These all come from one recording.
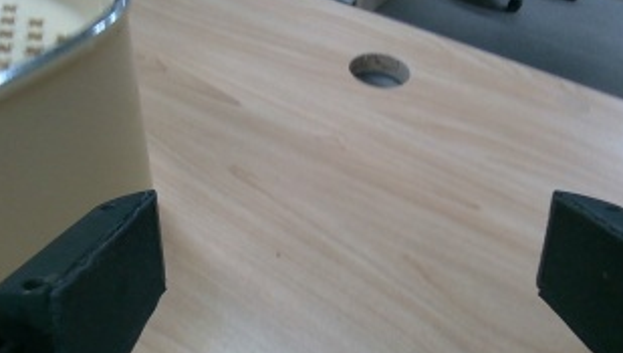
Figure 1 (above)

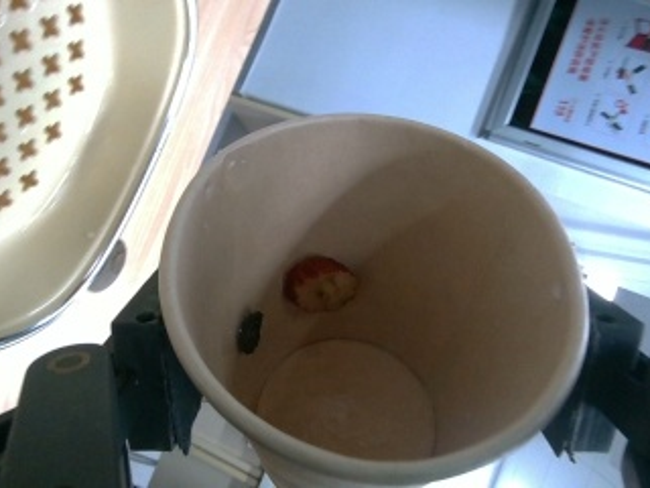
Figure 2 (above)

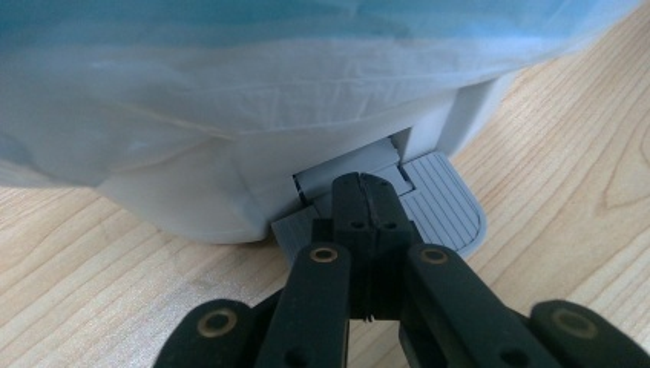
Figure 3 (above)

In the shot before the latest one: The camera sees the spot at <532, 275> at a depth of 8.3 cm.
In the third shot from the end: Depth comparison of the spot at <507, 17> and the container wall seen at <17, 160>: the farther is the spot at <507, 17>.
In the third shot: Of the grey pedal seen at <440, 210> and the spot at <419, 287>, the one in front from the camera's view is the spot at <419, 287>.
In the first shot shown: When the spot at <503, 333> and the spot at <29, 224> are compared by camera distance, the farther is the spot at <503, 333>.
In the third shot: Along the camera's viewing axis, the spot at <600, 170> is 12.9 cm out.
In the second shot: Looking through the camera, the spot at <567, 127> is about 135.0 cm away.
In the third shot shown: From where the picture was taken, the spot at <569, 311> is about 5.6 cm away.
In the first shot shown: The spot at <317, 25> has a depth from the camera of 40.0 cm.
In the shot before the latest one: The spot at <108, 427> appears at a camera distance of 5.3 cm.
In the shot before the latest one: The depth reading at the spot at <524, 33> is 140.2 cm.
